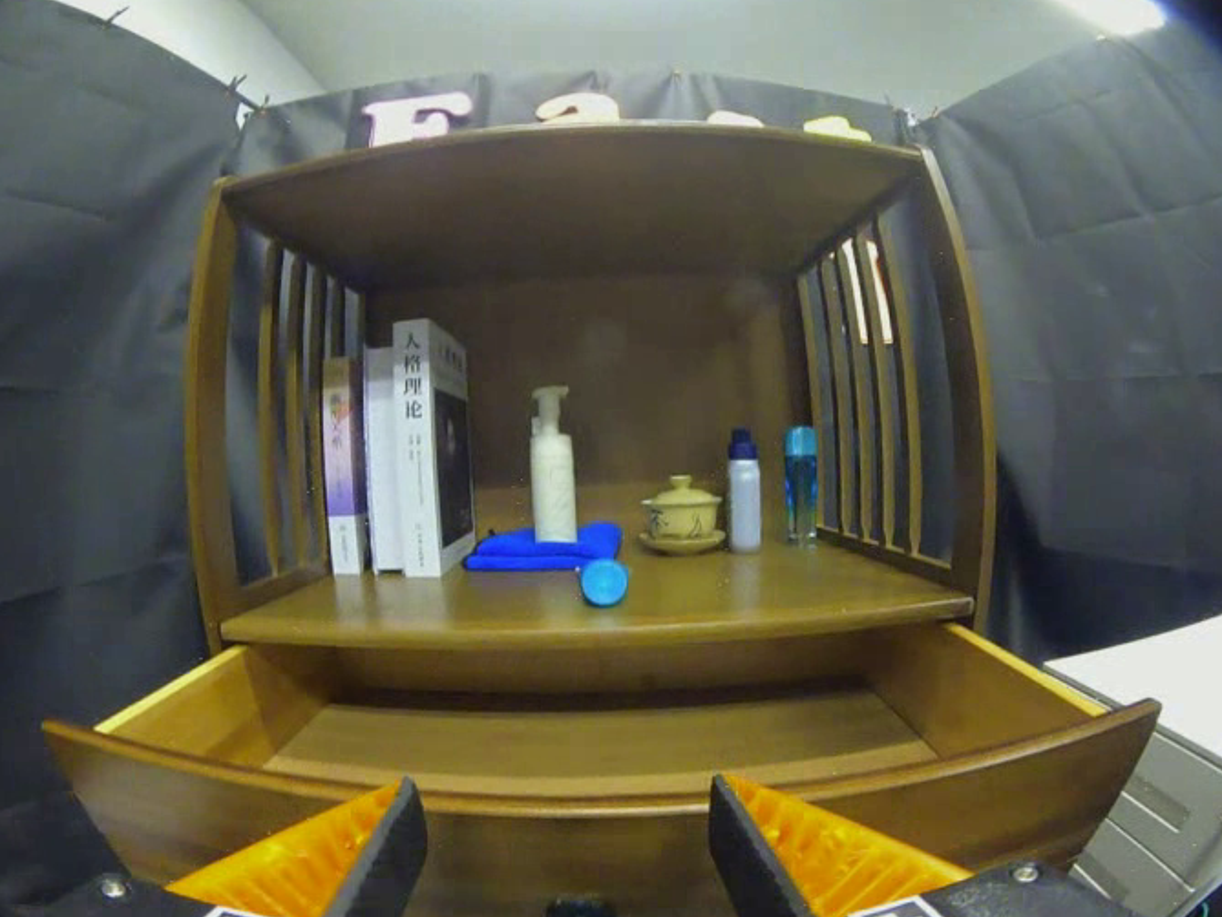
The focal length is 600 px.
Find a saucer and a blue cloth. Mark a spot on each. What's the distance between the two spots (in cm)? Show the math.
Saucer: at (715, 537), depth ≈ 58.5 cm
Blue cloth: at (512, 552), depth ≈ 57.1 cm
Gap in the image plane ≈ 20.2 cm
Depth gap = 58.5 − 57.1 = 1.4 cm
Distance = √(gap in the image plane² + depth gap²) = √(20.2² + 1.4²) = 20.2 cm
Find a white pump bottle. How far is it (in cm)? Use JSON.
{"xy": [552, 446], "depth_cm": 59.6}
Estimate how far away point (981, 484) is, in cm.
32.1
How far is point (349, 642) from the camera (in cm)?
37.1
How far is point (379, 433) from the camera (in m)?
0.541
